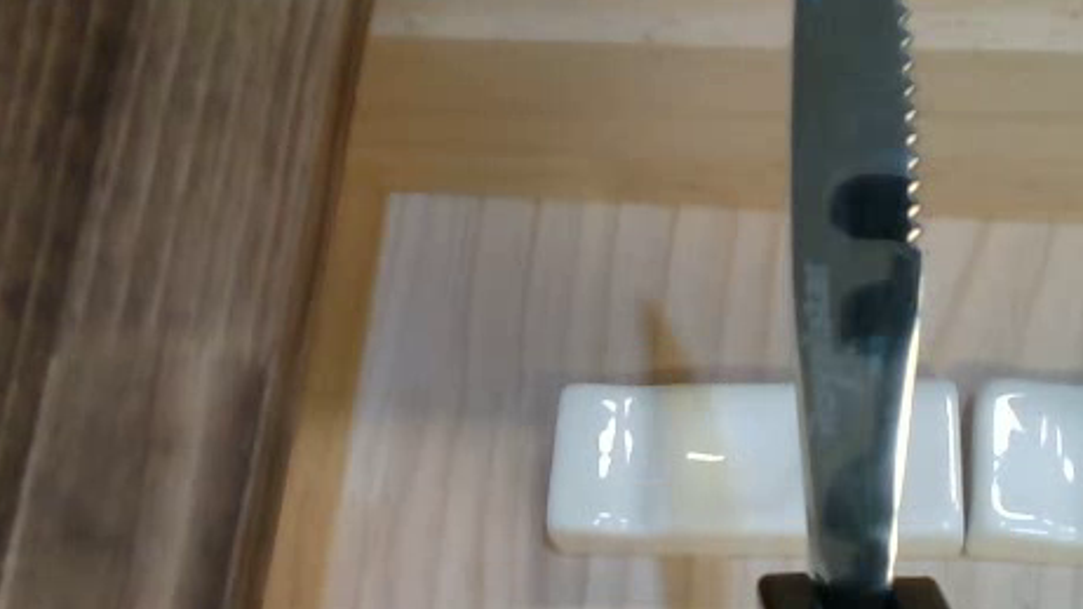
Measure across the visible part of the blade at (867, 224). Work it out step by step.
True size ~ 1.3 cm
Edges: (792, 224), (917, 224)
Apparent size = 917 - 792 = 125 px
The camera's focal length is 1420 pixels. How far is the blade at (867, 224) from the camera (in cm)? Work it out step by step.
Distance from the camera = focal length * true size / apparent size = 1420 * 1.3 / 125 = 14.8 cm
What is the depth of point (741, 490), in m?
0.36
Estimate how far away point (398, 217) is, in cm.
41.9
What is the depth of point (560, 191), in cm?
40.5
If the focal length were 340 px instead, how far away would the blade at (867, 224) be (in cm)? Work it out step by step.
Distance from the camera = focal length * true size / apparent size = 340 * 1.3 / 125 = 3.5 cm
